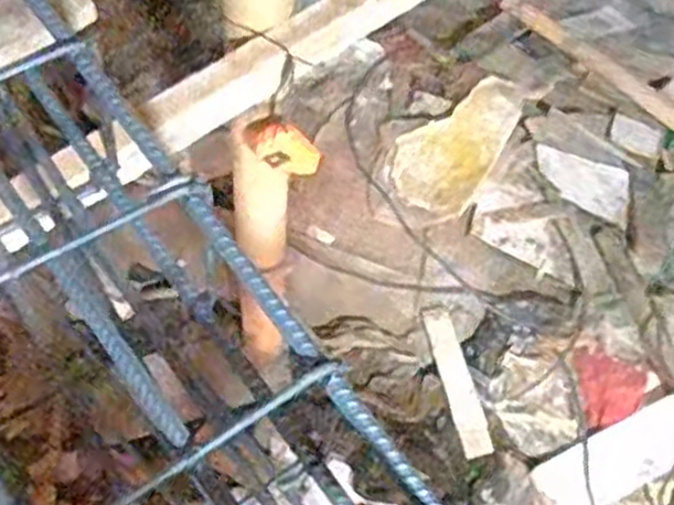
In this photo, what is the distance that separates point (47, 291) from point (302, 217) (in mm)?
927

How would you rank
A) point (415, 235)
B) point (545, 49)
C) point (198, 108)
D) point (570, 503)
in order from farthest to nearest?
point (545, 49), point (415, 235), point (570, 503), point (198, 108)

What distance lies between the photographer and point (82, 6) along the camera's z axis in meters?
0.773

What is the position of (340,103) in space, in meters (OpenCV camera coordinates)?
(0.006, -0.283, 1.601)

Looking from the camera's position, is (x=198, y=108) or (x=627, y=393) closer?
(x=198, y=108)

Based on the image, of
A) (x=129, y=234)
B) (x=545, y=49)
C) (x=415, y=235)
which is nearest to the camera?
(x=129, y=234)

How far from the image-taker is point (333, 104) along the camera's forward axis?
5.242 feet

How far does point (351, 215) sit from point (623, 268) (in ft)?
1.639

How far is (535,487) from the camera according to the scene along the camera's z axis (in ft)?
4.338

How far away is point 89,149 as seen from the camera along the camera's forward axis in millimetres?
723

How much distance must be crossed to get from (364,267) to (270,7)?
2.567ft

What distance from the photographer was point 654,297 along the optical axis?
1.503 metres

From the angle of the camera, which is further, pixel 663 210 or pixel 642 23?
pixel 642 23

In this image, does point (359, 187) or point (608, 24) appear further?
point (608, 24)

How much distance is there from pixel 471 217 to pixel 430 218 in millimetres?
71

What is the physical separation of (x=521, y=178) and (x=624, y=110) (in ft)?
1.222

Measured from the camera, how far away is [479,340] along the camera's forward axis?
1.433 metres

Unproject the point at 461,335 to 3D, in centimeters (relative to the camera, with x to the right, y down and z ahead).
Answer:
(21.1, 14.1, 143.8)

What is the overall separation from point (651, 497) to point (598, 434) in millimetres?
128

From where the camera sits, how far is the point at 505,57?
185.9 centimetres

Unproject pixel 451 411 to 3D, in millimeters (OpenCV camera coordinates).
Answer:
(188, 262, 1392)

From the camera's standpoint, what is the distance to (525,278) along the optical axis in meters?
1.475

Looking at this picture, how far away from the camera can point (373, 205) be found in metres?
1.529
